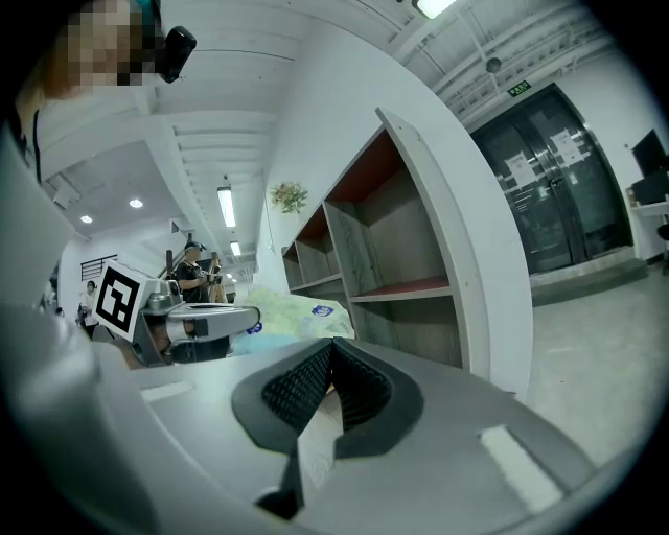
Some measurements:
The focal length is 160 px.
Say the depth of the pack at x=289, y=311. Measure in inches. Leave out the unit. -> 7
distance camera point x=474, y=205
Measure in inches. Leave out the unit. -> 9
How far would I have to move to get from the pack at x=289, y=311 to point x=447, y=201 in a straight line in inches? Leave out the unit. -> 12
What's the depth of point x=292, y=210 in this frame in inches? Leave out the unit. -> 29
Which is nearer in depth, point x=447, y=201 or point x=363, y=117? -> point x=447, y=201
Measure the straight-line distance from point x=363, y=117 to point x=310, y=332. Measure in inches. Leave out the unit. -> 23
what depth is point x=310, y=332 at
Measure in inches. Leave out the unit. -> 6
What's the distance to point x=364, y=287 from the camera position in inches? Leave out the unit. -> 16
